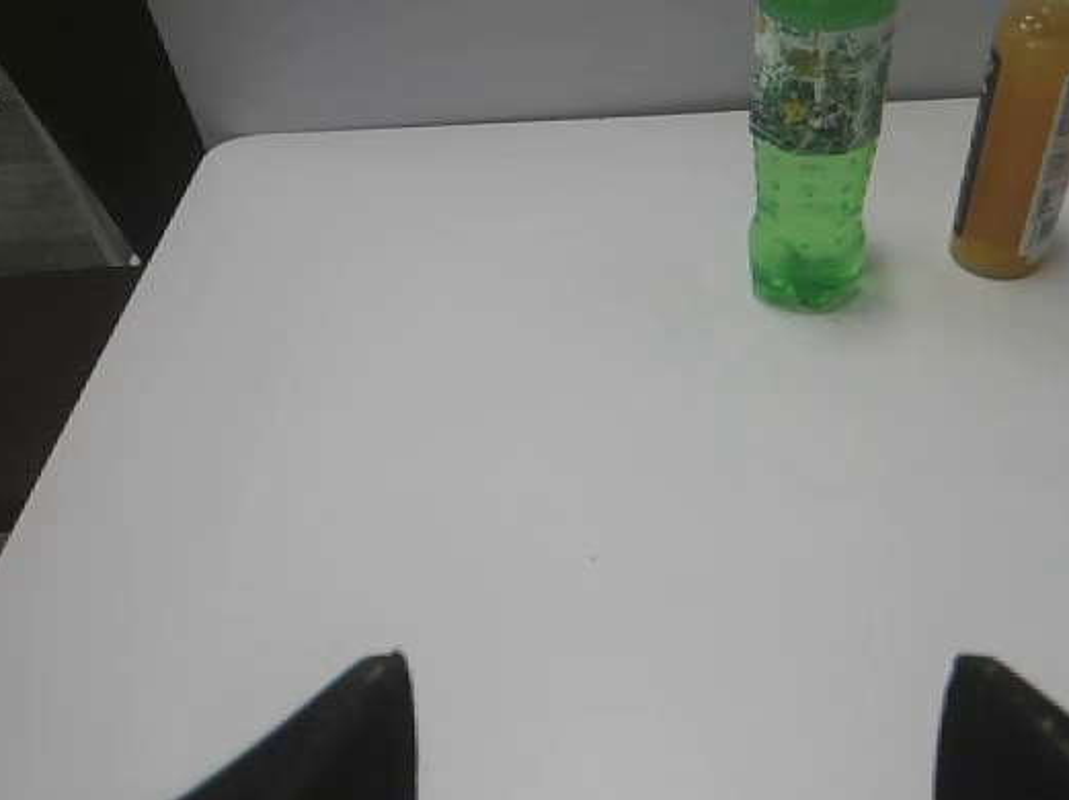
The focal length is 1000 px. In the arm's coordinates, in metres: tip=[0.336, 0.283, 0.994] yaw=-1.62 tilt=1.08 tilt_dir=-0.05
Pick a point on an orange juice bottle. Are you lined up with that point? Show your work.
Orange juice bottle: at (1035, 140)
Going straight down, the gripper lands: below the image
Offset right in the image ≈ 0.174 m
Offset up in the image ≈ 0.381 m
Image right, in the arm's axes = (cos(yaw), sin(yaw)) = (cos(-1.62), sin(-1.62)) = (-0.049, -0.999)
Image up, in the arm's axes = (-sin(yaw), cos(yaw)) = (0.999, -0.049)
Move = offset right · image right + offset up · image up = 0.174 · (-0.049, -0.999) + 0.381 · (0.999, -0.049) = (0.372, -0.192) m
New position = tip + move = (0.336, 0.283) + (0.372, -0.192) = (0.708, 0.091) m
Length of the move = √(0.372² + (-0.192)²) = 0.419 m
Lined up (within 0.02 m)? 0.419 ≥ 0.02, so no
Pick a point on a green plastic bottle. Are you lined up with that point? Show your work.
Green plastic bottle: at (817, 154)
Going straight down, the gripper lands: below the image
Offset right in the image ≈ 0.071 m
Offset up in the image ≈ 0.367 m
Image right, in the arm's axes = (cos(yaw), sin(yaw)) = (cos(-1.62), sin(-1.62)) = (-0.049, -0.999)
Image up, in the arm's axes = (-sin(yaw), cos(yaw)) = (0.999, -0.049)
Move = offset right · image right + offset up · image up = 0.071 · (-0.049, -0.999) + 0.367 · (0.999, -0.049) = (0.363, -0.089) m
New position = tip + move = (0.336, 0.283) + (0.363, -0.089) = (0.699, 0.194) m
Length of the move = √(0.363² + (-0.089)²) = 0.374 m
Lined up (within 0.02 m)? 0.374 ≥ 0.02, so no
